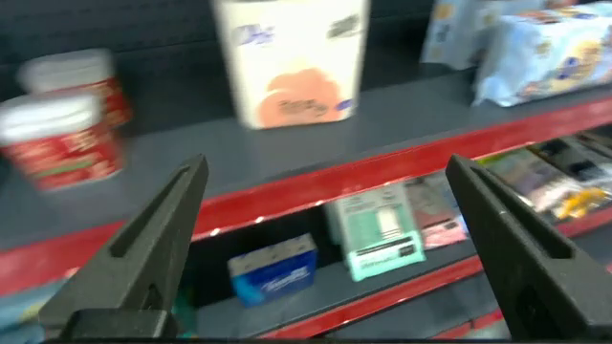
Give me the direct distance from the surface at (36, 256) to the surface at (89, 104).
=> about 156 millimetres
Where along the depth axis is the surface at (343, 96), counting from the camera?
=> about 389 millimetres
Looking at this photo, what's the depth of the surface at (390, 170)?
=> about 380 millimetres
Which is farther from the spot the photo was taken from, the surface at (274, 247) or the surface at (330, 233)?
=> the surface at (330, 233)
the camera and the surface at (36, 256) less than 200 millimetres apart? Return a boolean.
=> false
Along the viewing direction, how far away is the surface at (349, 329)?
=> about 971 millimetres
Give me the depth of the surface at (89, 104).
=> about 310 millimetres
